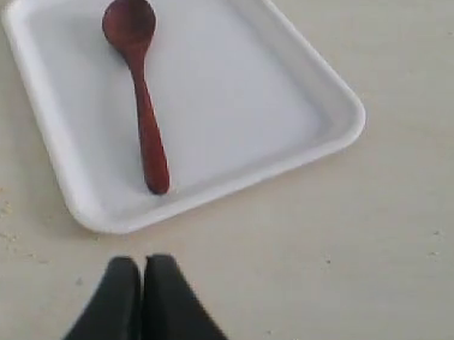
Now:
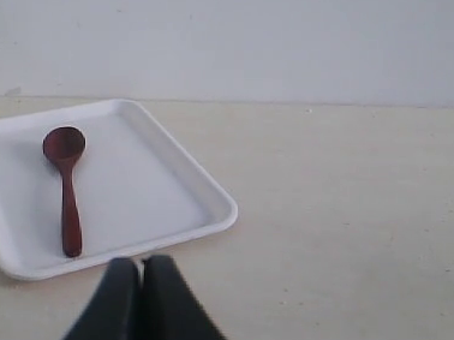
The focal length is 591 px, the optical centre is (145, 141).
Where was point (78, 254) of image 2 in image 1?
[166, 190]
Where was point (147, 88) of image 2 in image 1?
out of view
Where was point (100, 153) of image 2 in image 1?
[175, 27]
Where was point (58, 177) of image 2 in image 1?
[127, 73]
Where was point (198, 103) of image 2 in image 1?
out of view
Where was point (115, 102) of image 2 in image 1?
out of view
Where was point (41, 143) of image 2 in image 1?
[100, 22]
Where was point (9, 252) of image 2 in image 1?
[82, 195]
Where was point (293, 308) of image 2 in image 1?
[447, 262]
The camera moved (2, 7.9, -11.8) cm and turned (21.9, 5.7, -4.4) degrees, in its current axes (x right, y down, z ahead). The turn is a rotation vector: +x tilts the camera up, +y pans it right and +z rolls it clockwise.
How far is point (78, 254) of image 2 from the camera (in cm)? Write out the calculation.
Same point in image 1: (166, 190)
Lens distortion: small
Without the rotation = (166, 190) rotated by (-21.9, -5.7, 4.4) degrees = (92, 437)
Shift in y = 437 - 254 = 183 px
Pixels from centre = 437 - 141 = 296 px
Depth = (focal length * move down - pixels from centre * move ahead) / shift = (591 * 7.9 - 296 * (-11.8)) / 183 = (4668.9 - (-3492.8)) / 183 = 8161.7 / 183 = 44.6 cm
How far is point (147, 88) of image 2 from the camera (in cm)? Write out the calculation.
Same point in image 1: out of view, so can't triangulate
Depth: about 69.3 cm
